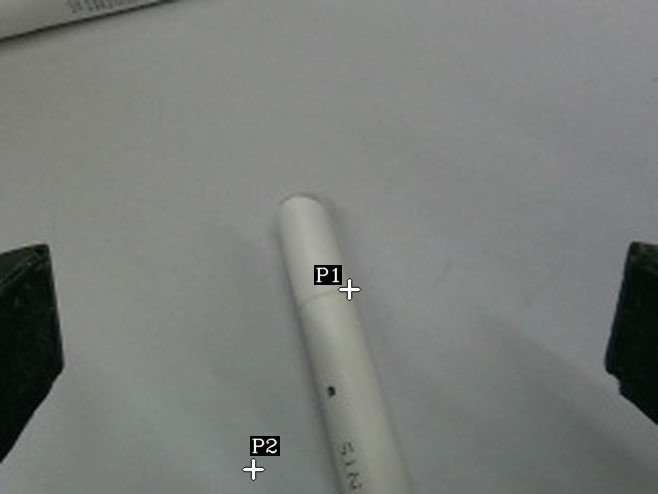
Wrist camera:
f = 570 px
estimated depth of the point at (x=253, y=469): 0.117m
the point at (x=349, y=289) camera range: 0.126m
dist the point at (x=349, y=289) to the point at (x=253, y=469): 0.042m
